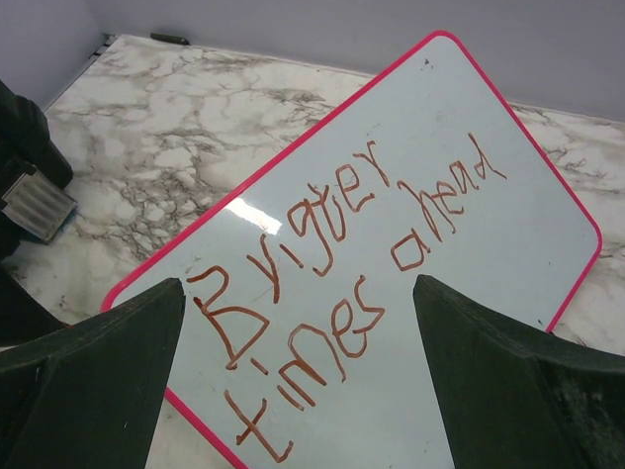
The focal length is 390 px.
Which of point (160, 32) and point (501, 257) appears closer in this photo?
point (501, 257)

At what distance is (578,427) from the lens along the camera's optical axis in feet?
0.207

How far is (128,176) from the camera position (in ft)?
1.809

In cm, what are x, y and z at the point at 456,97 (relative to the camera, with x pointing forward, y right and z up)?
(38.5, 14.4, 13.7)

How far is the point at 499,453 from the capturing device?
87 mm

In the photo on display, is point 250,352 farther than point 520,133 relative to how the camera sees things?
No

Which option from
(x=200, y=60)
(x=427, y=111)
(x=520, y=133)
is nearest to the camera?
(x=427, y=111)

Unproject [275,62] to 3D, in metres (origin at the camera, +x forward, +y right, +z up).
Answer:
(0.667, -0.064, 0.295)

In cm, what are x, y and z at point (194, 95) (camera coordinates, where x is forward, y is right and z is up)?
(63.5, -19.4, 22.8)

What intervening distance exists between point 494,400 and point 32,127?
548mm

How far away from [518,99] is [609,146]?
141 millimetres

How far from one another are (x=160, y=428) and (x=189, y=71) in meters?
0.558

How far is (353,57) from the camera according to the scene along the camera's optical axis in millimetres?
632

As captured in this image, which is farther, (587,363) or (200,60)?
(200,60)

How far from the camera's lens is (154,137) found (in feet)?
1.932

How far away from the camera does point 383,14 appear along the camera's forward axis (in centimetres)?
55.6

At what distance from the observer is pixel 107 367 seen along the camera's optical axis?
0.297ft

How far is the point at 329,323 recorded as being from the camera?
304 millimetres

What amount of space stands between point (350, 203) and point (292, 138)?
27.8cm

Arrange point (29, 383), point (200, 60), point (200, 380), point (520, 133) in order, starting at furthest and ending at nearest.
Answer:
point (200, 60)
point (520, 133)
point (200, 380)
point (29, 383)

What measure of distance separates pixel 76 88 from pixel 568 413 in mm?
801

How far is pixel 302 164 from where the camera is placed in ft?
1.040

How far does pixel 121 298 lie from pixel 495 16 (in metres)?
0.554
